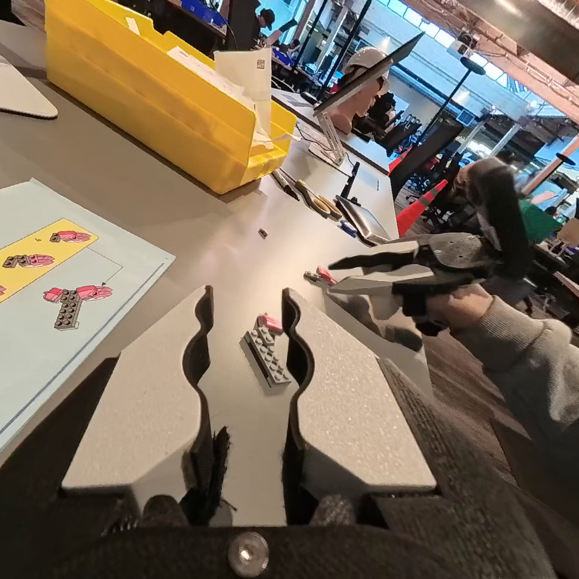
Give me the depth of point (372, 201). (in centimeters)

105.4

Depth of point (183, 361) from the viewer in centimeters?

8.9

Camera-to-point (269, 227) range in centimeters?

44.9

